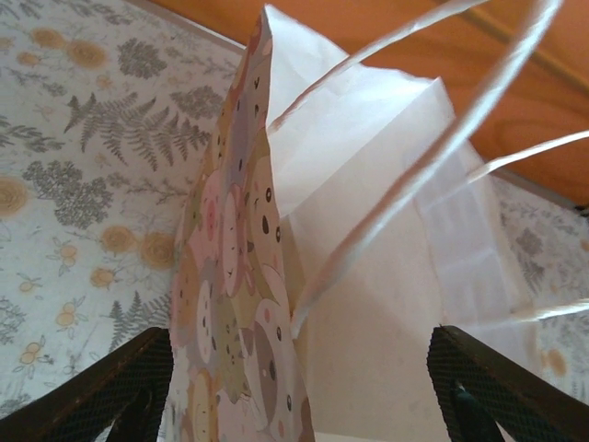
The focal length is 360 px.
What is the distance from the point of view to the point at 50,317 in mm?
303

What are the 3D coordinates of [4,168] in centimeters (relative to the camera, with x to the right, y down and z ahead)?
(-27.1, -4.9, 33.1)

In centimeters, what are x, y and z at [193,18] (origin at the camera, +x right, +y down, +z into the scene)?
(-14.9, -29.6, 52.5)

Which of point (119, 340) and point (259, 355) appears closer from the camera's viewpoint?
point (259, 355)

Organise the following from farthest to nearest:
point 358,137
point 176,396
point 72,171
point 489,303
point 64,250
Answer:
point 72,171 → point 64,250 → point 176,396 → point 358,137 → point 489,303

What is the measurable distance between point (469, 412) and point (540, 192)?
81.2 centimetres

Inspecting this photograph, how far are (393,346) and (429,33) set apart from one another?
0.464m

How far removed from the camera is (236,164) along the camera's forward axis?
17.4 centimetres

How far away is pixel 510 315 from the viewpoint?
174 mm

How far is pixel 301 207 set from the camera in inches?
13.62

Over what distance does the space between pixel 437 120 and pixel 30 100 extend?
393 mm

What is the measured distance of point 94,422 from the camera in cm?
6.1

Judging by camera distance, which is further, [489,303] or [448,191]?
[448,191]

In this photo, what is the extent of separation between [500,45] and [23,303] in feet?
2.145

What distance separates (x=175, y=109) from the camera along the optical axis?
0.436 m

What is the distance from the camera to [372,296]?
0.254 metres

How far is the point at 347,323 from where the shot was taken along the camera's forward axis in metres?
0.274

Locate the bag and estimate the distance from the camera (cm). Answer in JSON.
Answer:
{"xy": [368, 276], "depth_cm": 25.8}
